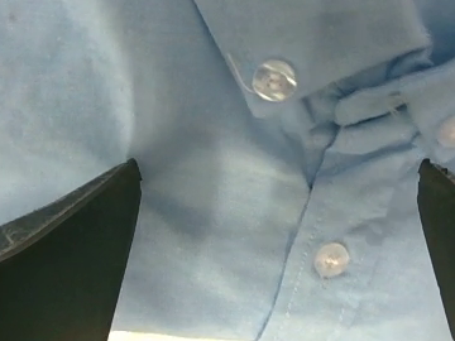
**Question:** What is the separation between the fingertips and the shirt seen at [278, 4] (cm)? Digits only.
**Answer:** 5

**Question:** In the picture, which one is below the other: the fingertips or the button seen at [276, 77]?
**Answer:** the fingertips

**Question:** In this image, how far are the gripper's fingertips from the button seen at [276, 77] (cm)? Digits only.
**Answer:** 3

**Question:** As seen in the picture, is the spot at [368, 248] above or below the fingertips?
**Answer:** below

